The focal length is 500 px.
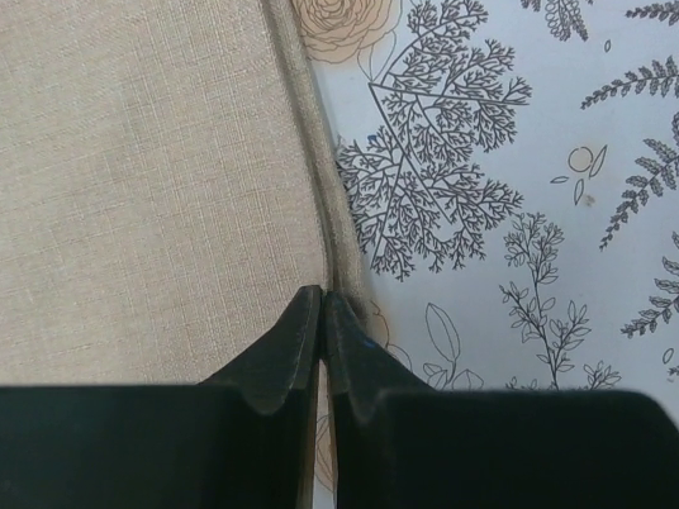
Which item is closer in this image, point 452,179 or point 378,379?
point 378,379

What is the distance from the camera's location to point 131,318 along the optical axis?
16.2 cm

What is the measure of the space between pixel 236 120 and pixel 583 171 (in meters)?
0.11

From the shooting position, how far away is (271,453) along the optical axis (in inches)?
1.92

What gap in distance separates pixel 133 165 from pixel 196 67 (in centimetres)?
3.7

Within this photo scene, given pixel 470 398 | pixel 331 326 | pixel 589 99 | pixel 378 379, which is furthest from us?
pixel 589 99

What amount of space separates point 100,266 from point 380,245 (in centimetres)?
9.2

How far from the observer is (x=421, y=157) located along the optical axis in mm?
153

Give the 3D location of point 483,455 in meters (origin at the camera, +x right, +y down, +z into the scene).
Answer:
(0.009, 0.012, 0.031)

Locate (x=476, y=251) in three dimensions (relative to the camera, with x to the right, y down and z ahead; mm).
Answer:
(43, -1, 156)

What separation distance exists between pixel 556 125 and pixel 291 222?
0.09m

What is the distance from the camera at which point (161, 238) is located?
15.8cm

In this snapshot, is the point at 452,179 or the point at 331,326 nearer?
the point at 331,326

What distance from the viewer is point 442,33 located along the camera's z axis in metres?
0.15

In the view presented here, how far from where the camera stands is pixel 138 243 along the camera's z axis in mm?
159

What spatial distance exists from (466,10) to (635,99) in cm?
5.6

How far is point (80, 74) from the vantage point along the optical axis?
151 millimetres

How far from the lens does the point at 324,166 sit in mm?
153

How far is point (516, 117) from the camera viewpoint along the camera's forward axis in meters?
0.15

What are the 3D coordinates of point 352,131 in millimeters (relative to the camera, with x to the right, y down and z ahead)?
(4, -38, 153)

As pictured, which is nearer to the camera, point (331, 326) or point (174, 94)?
point (331, 326)

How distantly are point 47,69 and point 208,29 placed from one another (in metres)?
0.05

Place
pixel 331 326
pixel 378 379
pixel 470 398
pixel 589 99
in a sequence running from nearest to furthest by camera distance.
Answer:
pixel 470 398
pixel 378 379
pixel 331 326
pixel 589 99
